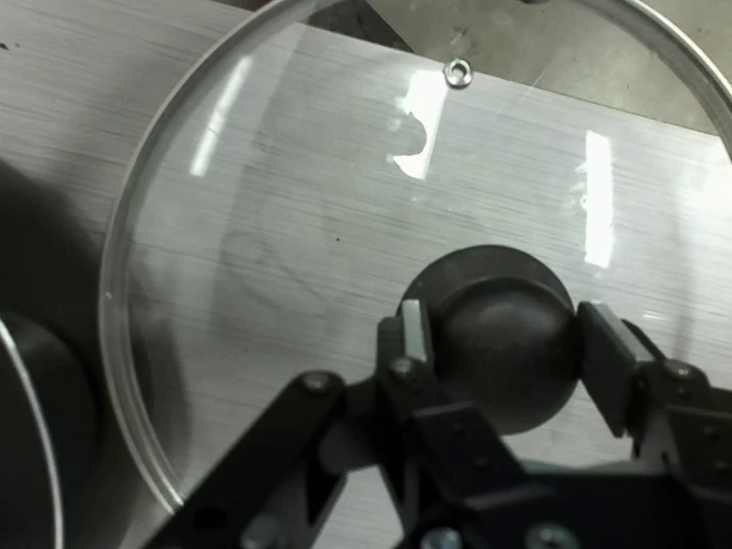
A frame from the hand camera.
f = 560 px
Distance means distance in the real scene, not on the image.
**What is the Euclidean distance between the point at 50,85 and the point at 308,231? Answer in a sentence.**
Taking depth into account, the point at 50,85 and the point at 308,231 are 130 mm apart.

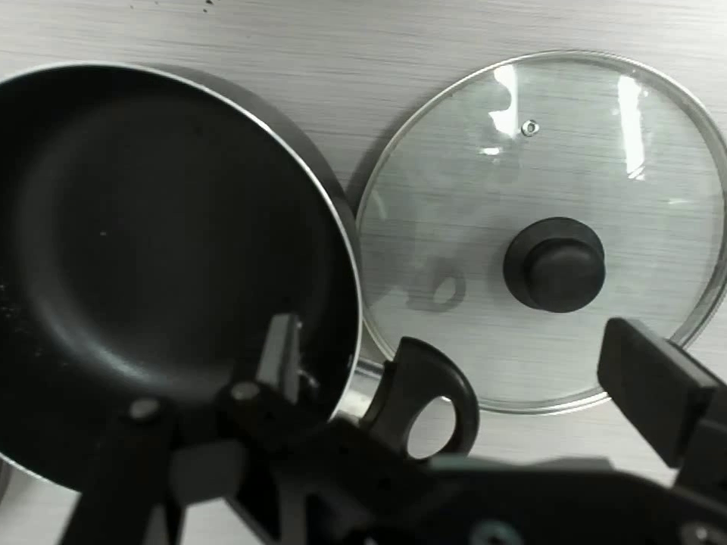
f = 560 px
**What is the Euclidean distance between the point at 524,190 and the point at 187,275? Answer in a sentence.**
Taking depth into account, the point at 524,190 and the point at 187,275 are 236 mm apart.

